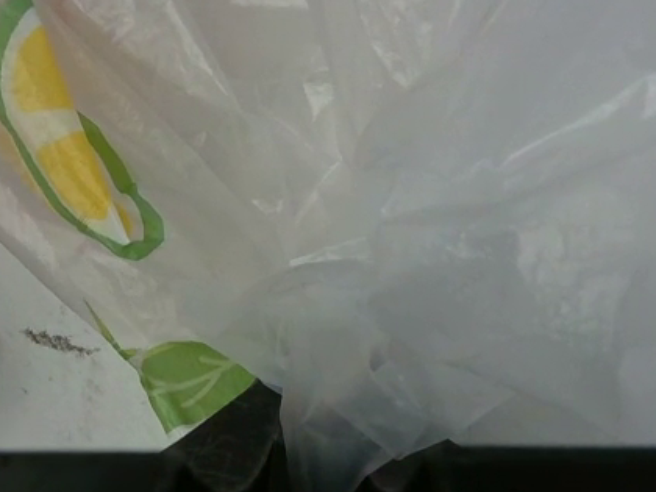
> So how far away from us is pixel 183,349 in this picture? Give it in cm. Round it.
15 cm
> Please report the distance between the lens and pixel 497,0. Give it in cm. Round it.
14 cm
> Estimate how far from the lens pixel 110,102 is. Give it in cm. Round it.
17 cm
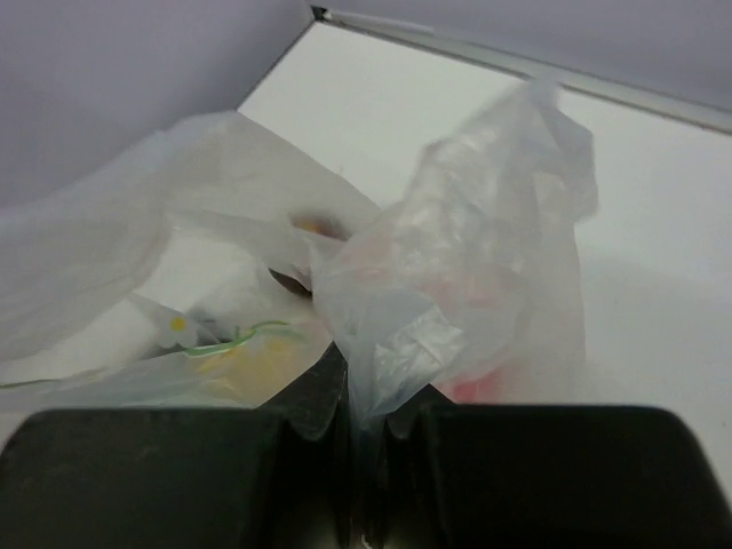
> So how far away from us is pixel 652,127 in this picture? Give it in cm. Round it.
42 cm
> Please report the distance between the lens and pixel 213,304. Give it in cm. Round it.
44 cm
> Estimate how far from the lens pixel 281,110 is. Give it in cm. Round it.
56 cm
